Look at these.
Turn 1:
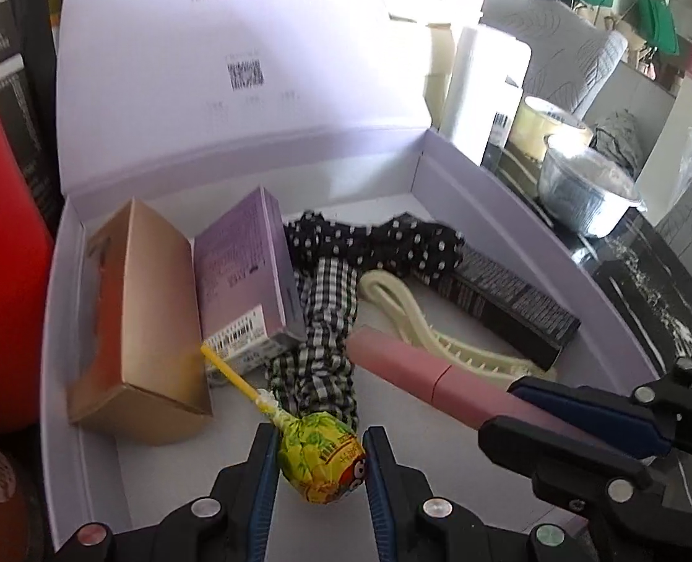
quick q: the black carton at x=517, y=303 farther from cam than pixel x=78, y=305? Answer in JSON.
{"answer": true}
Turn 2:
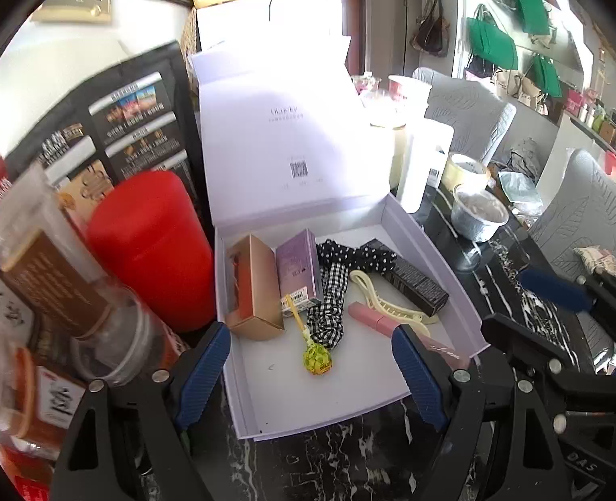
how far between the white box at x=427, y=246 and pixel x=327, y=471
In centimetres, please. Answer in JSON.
{"answer_cm": 24.4}
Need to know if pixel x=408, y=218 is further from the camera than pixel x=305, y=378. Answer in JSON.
{"answer": true}
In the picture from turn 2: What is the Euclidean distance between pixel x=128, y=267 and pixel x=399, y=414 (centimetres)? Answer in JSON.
{"answer_cm": 26.0}
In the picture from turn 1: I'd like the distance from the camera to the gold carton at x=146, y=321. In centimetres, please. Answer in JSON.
{"answer_cm": 11.8}
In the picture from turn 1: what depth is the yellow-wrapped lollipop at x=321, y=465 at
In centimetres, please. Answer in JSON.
{"answer_cm": 9.3}
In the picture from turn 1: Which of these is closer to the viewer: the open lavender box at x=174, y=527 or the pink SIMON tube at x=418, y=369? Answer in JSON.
{"answer": "open lavender box"}
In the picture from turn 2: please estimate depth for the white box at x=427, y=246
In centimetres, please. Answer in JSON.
{"answer_cm": 24.5}
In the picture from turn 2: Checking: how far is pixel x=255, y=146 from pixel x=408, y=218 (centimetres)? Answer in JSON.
{"answer_cm": 20.2}
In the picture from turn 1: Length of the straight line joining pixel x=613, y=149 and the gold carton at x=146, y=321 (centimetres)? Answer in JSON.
{"answer_cm": 205.7}
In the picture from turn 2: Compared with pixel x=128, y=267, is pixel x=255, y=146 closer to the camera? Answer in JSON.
{"answer": false}
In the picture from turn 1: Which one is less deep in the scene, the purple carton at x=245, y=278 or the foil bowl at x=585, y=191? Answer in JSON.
{"answer": "purple carton"}
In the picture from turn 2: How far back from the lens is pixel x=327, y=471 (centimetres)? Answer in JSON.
{"answer_cm": 14.7}
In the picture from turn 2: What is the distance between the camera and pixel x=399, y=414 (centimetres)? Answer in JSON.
{"answer_cm": 17.9}
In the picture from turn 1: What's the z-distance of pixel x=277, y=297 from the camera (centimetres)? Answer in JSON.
{"answer_cm": 14.0}
